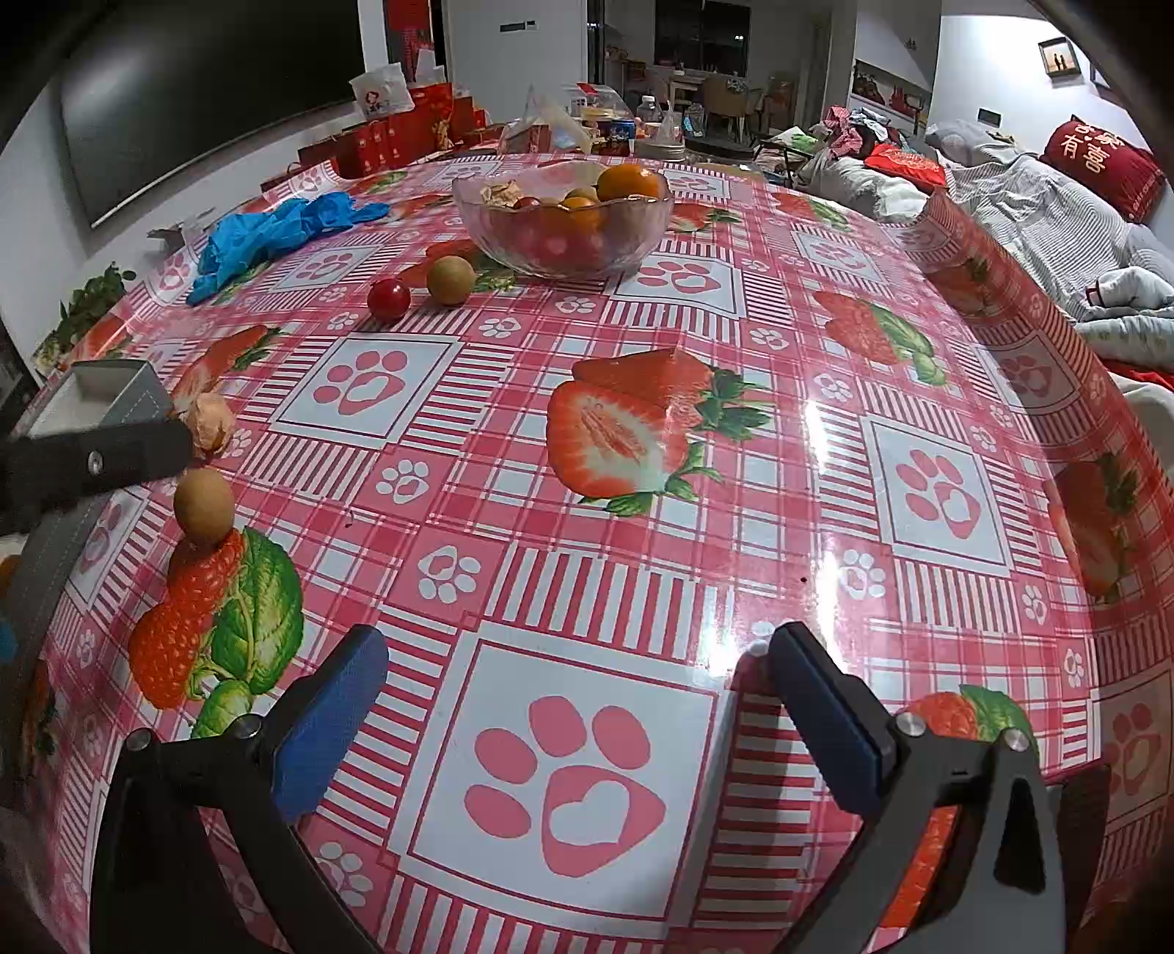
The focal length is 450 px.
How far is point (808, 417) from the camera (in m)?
0.163
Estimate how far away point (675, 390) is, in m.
0.170
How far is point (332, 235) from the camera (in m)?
0.313
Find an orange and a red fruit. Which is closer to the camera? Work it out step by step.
Orange: pixel (621, 180), depth ≈ 21.2 cm
Red fruit: pixel (609, 445), depth ≈ 15.3 cm
Comparison: 15.3 < 21.2
Closer: red fruit
